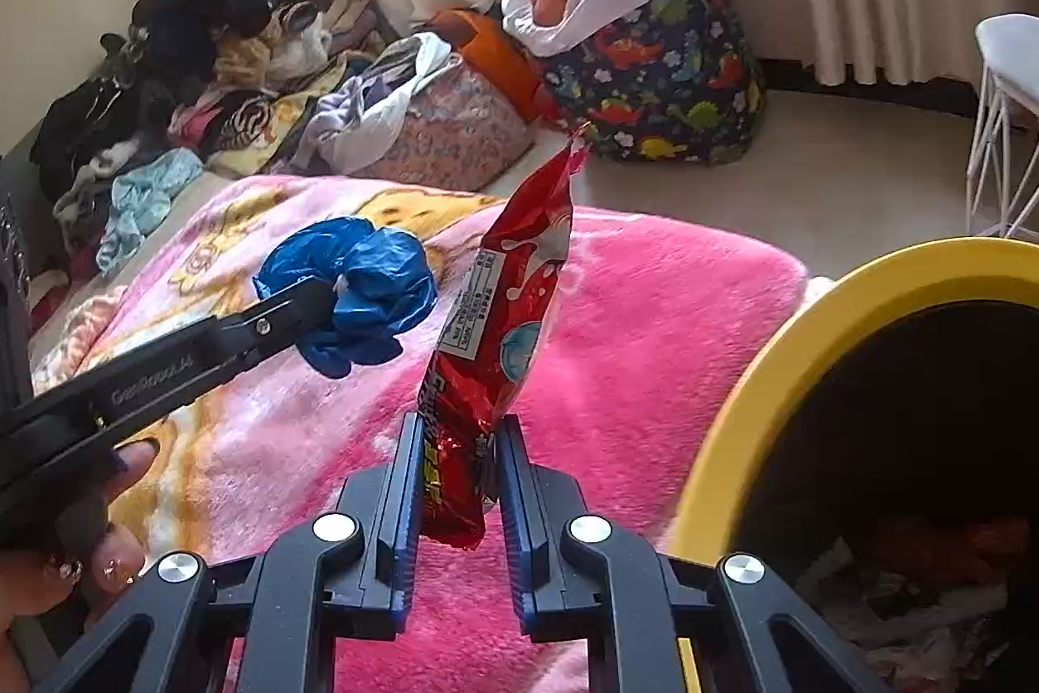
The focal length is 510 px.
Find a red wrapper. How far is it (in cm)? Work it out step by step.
Location: (489, 338)
Edges: (446, 322), (534, 348)
Apparent size = sqrt((534 - 446)^2 + (348 - 322)^2) = 92 px
Actual size: about 2.3 cm
Depth = focal length * actual size / apparent size = 510 * 2.3 / 92 = 12.8 cm
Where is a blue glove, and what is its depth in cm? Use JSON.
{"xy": [379, 271], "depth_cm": 19.3}
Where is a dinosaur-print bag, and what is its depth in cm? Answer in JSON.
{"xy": [669, 79], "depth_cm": 92.1}
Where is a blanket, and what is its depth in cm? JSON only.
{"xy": [659, 316], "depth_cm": 23.8}
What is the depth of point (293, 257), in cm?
20.9
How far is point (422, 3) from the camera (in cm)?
151.5
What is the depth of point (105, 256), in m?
1.101
